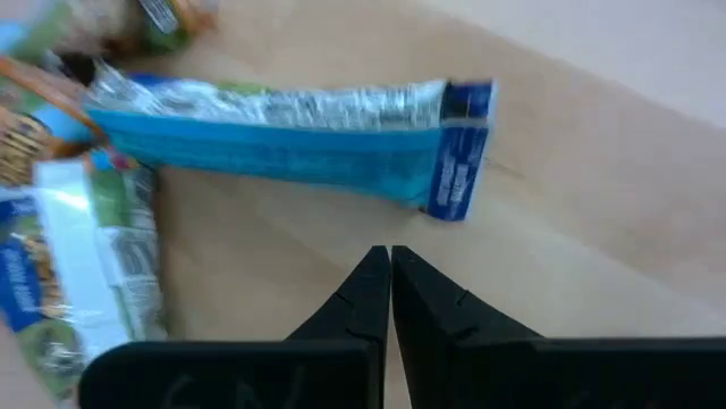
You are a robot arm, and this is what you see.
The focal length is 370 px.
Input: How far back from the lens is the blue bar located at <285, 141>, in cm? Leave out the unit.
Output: 10.0
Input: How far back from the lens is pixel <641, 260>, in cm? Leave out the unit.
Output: 10.1
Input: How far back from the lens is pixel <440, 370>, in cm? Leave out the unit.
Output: 6.5
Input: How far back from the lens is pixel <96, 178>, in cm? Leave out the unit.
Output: 12.3
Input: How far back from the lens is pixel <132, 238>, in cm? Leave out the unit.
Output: 11.9
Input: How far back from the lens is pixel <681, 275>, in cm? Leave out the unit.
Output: 9.8
